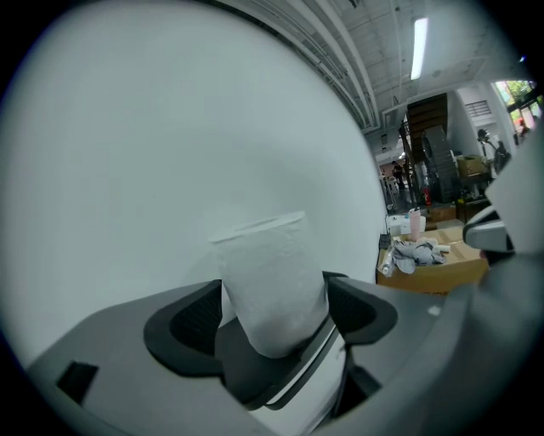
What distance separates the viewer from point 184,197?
4.63 inches

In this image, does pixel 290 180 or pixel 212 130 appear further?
pixel 290 180

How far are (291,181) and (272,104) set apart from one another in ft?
0.651

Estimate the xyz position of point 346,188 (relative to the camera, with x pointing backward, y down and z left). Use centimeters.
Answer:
(-44.5, -10.9, -27.5)

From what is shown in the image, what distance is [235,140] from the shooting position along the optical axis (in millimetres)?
167

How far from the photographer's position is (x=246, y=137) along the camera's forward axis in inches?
7.11

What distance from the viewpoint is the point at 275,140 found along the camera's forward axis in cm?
22.4

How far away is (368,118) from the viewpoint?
197.2 cm

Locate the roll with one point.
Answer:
(272, 280)

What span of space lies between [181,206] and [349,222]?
47.1 cm

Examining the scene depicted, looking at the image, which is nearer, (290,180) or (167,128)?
(167,128)

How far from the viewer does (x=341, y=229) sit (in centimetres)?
35.6

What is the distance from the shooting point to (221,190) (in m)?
0.146

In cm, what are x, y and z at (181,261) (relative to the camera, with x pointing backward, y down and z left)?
(-10.7, 4.4, 9.2)

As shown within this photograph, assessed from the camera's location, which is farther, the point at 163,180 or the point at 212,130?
the point at 212,130

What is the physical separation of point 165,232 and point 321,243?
0.906 feet

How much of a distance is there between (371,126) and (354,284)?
150.54 inches

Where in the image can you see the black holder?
(251, 370)

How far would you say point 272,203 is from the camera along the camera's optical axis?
195 millimetres
